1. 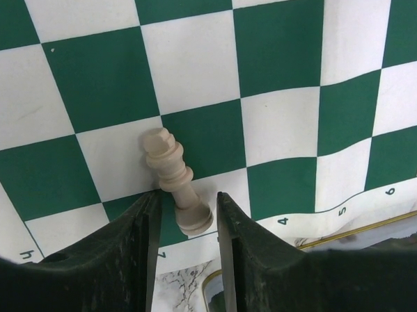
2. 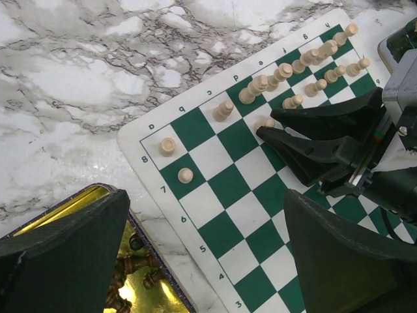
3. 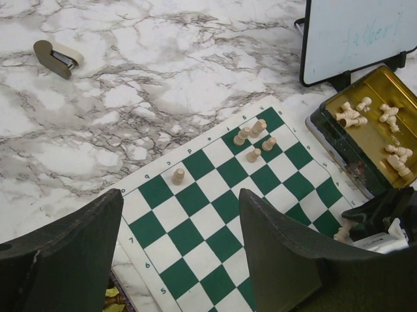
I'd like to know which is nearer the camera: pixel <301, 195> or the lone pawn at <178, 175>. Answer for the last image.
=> the lone pawn at <178, 175>
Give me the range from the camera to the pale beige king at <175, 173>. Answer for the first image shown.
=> 13.7 centimeters
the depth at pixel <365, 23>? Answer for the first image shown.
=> 13.6 centimeters
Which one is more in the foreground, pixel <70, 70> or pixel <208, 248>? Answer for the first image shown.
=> pixel <70, 70>
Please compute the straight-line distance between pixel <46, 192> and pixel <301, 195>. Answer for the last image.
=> 36.2 centimeters
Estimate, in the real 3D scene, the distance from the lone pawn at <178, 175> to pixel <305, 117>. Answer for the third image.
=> 25.6 centimeters
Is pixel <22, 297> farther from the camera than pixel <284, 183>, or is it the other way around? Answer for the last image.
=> pixel <284, 183>
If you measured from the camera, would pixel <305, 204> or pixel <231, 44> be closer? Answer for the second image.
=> pixel <305, 204>
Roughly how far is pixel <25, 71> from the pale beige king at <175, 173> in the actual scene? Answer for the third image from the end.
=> 7.2 centimeters
